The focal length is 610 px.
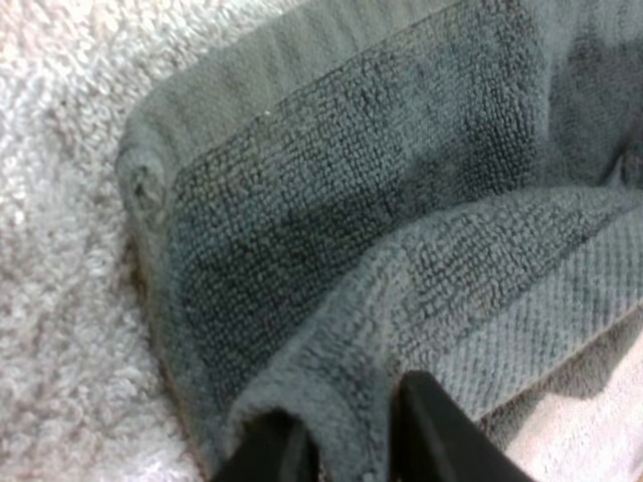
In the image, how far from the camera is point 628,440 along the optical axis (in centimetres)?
33.5

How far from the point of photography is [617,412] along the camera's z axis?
0.312 metres

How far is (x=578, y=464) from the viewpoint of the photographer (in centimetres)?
28.6

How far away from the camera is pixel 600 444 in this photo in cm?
30.2
